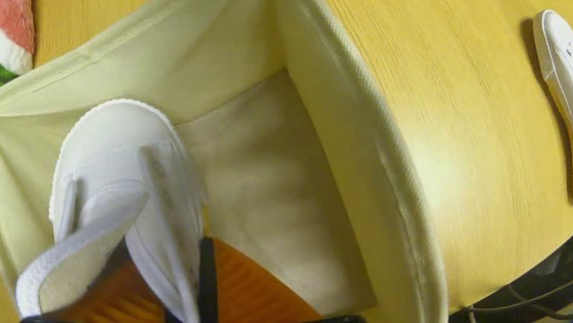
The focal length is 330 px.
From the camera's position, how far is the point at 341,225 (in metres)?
0.280

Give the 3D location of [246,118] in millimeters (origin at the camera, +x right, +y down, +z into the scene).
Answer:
(-35, -44, 285)

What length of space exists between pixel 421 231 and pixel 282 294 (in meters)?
0.061

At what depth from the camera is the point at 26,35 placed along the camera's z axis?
0.869 feet

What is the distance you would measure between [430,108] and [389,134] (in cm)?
19.2

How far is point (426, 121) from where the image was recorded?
281 mm

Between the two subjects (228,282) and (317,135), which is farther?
(317,135)

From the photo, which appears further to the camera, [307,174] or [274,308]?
[307,174]

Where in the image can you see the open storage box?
[344,74]

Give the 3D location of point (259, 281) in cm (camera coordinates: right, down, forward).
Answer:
(-0.7, 4.9, 11.0)

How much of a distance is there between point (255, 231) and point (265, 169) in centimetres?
6.4

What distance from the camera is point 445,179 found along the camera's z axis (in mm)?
279

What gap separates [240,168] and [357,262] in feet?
0.475

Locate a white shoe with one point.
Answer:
(122, 194)

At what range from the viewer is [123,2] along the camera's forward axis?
0.295 m

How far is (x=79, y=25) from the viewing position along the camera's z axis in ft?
0.978

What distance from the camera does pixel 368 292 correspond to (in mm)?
274

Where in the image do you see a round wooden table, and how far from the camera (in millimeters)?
(446, 43), 282 millimeters

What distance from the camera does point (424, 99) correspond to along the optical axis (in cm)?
28.2
